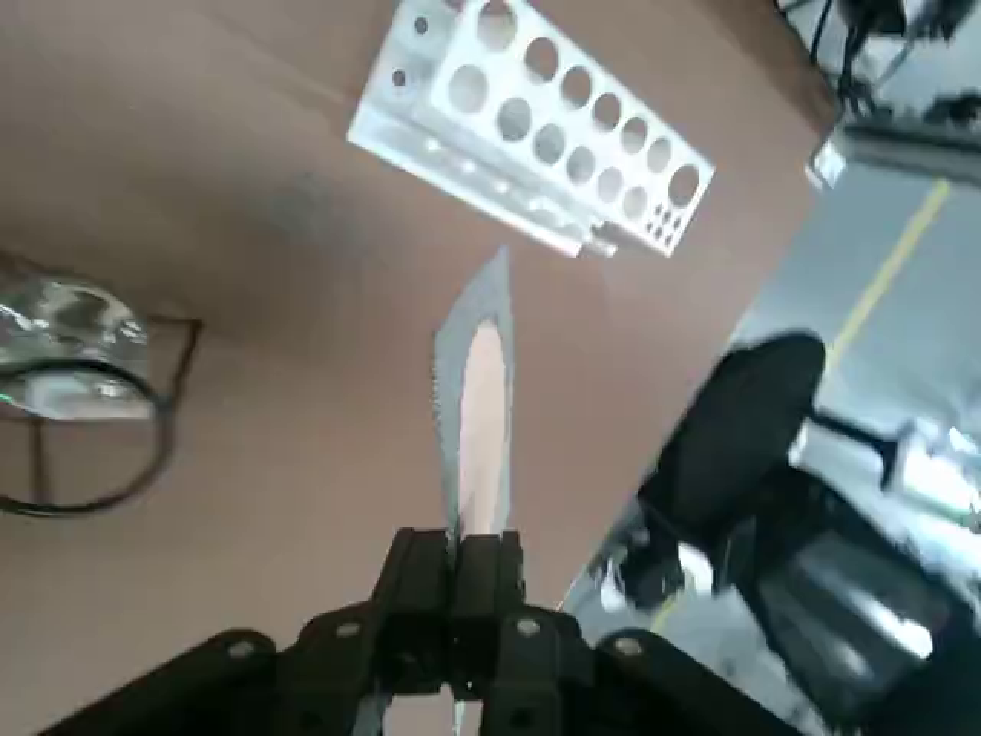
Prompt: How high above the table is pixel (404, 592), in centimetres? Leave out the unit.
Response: 32.0

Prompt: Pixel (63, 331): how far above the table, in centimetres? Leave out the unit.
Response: 4.2

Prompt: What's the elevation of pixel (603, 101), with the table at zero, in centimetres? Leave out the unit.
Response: 9.1

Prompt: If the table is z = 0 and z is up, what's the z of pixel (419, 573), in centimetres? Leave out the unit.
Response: 31.4

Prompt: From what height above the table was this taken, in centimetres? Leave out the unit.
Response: 39.5

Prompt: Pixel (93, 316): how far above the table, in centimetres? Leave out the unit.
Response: 3.8

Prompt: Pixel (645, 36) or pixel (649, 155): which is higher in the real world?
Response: pixel (649, 155)

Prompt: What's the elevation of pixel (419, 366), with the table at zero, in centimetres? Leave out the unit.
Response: 0.0

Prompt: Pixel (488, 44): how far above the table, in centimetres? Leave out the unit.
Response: 9.4

